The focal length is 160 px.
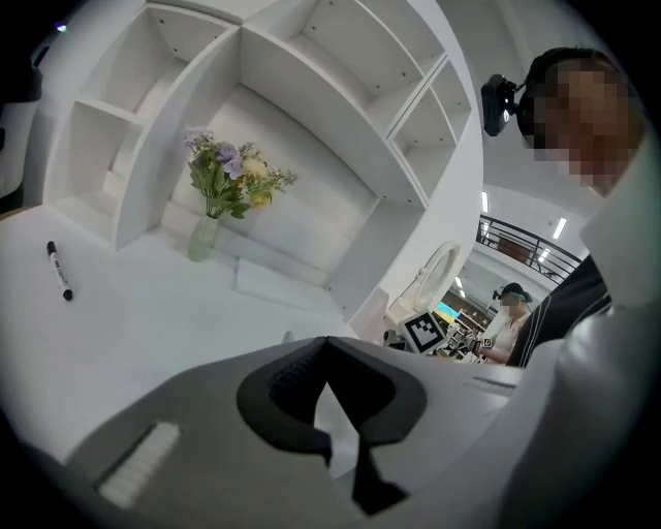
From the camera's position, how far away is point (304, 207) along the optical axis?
0.547 meters

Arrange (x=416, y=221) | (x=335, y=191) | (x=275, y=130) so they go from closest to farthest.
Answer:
1. (x=275, y=130)
2. (x=416, y=221)
3. (x=335, y=191)

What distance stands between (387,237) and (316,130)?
45.0 centimetres

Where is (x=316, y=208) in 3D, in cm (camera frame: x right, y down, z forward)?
(-4.0, -20.1, 56.8)

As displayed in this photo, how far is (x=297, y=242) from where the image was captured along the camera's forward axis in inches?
23.44

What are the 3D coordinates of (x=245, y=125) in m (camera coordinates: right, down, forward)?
(-0.247, -0.412, 0.349)

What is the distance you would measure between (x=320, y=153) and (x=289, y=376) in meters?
0.605

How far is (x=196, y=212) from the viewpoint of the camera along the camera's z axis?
387mm

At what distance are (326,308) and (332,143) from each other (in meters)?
0.584

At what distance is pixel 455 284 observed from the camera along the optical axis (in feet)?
11.105

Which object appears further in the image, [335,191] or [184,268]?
[335,191]

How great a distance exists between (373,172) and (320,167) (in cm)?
18.5

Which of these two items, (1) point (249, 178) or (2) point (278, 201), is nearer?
(1) point (249, 178)

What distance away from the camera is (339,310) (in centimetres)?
61.3

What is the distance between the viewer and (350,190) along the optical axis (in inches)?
23.41

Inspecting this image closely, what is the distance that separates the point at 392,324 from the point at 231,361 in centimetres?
116.3

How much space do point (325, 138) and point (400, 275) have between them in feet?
3.084

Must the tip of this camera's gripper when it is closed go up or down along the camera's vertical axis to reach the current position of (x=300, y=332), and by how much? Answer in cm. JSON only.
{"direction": "down", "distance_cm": 12.5}

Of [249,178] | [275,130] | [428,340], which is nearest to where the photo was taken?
[428,340]

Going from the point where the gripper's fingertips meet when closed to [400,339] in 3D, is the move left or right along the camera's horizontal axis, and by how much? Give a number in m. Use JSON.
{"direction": "right", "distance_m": 0.106}

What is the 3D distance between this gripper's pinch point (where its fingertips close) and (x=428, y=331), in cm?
18.5

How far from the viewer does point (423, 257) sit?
110.1 centimetres

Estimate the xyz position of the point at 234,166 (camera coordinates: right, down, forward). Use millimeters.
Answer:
(-189, -194, 264)

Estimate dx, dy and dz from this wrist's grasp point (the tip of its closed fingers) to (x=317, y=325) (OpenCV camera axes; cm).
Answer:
(-3.6, 13.6, 32.7)

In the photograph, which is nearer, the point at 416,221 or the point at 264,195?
the point at 264,195

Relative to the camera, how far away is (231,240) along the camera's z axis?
0.476 metres

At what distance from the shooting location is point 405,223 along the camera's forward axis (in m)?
0.529
